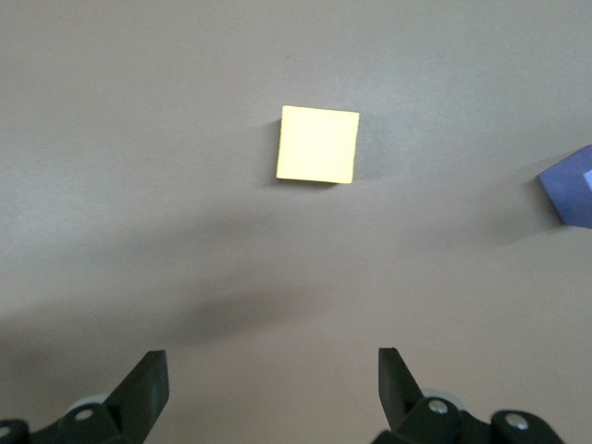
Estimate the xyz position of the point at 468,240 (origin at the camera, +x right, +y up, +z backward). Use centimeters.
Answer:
(17.5, -1.7, -36.7)

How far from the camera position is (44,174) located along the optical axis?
0.352 meters

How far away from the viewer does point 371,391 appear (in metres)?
0.387

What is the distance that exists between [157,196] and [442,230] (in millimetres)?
290

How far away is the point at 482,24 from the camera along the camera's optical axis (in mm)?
341

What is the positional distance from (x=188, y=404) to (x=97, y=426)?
0.327 meters

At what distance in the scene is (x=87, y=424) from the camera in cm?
9.8

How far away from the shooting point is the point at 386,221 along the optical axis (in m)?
0.364

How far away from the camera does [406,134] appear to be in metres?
0.353

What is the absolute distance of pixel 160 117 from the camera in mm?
348

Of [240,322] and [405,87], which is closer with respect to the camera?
[405,87]

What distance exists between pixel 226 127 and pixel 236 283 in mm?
157

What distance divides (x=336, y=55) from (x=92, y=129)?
0.247m

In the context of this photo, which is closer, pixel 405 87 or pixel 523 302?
pixel 405 87

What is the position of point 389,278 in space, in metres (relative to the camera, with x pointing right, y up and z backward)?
(0.095, -0.057, -0.371)

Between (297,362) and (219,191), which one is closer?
(219,191)

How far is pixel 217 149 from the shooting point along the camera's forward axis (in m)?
0.352

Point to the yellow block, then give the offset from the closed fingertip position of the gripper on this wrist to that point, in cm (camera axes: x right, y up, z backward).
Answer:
(319, 144), offset (2.8, 12.5, -13.3)
